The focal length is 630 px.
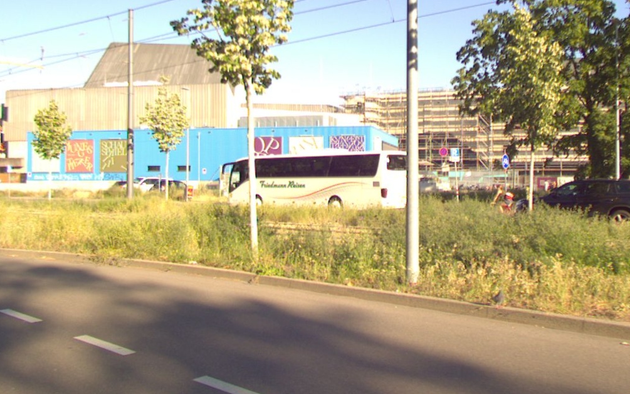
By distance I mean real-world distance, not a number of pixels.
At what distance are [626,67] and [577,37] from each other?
251 centimetres

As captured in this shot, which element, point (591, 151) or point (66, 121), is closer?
point (591, 151)

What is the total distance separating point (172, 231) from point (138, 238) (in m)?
0.60

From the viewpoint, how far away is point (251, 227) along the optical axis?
12.3 metres

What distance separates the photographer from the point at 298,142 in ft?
257

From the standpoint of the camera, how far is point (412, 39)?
790 cm

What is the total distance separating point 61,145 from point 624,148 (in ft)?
101

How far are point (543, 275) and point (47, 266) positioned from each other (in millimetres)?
8550

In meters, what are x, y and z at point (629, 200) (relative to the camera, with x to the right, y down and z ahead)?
(9.43, 0.09, 18.23)

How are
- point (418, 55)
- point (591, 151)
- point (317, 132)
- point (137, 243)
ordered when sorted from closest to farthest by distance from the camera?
1. point (418, 55)
2. point (137, 243)
3. point (591, 151)
4. point (317, 132)

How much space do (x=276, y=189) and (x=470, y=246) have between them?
1073 inches

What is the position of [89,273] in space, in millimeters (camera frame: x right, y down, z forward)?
(-3644, 1207, 10456)

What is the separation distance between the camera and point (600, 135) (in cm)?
2749

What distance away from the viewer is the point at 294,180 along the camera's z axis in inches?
1373

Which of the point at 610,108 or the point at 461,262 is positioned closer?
the point at 461,262

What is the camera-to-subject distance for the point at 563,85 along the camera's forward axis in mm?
17934

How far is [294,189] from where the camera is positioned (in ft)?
114

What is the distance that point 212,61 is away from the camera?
1045 cm

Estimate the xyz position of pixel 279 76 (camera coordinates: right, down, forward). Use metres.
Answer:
(-0.59, -1.97, 10.49)

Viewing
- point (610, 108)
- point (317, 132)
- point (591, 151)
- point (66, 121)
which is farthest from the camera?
point (317, 132)

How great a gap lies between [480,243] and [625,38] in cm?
2522

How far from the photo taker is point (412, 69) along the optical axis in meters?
7.86

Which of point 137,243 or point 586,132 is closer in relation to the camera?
point 137,243
